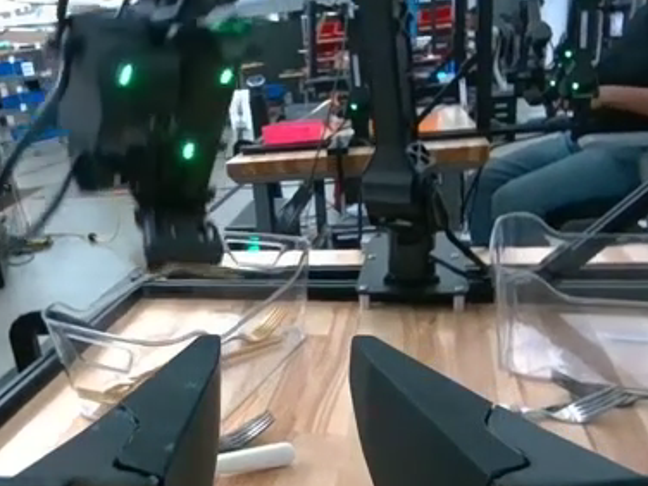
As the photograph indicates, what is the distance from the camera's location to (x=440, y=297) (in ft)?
2.200

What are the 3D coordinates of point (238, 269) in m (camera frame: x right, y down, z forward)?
(-0.121, 0.037, 0.776)

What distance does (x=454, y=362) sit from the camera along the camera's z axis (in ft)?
1.824

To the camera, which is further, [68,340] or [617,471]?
[68,340]

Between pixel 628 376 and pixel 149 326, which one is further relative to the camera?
pixel 149 326

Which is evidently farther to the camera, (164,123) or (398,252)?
(398,252)

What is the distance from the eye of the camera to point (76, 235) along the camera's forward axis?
406.6 centimetres

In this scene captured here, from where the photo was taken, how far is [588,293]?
2.049ft

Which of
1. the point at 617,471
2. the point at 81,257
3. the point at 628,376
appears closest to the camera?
the point at 617,471

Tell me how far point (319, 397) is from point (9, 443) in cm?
28.4

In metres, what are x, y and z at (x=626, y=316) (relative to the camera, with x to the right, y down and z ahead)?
(0.240, 0.060, 0.485)

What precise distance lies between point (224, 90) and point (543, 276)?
1.395 ft

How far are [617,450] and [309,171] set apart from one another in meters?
1.350

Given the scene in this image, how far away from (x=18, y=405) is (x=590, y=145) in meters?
1.661

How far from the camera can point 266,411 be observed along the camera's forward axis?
496 millimetres

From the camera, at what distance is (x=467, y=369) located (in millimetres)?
545

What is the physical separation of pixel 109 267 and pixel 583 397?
3277mm

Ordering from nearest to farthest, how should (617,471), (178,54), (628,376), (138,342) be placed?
(617,471) < (178,54) < (138,342) < (628,376)

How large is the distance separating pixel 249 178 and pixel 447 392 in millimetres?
1718

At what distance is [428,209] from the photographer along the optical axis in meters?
0.651

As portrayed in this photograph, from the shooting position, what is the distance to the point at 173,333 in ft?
2.108

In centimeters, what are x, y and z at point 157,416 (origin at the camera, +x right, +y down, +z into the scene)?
(-2.1, 2.2, 6.8)

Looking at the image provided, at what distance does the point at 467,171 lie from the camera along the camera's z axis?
167.6cm
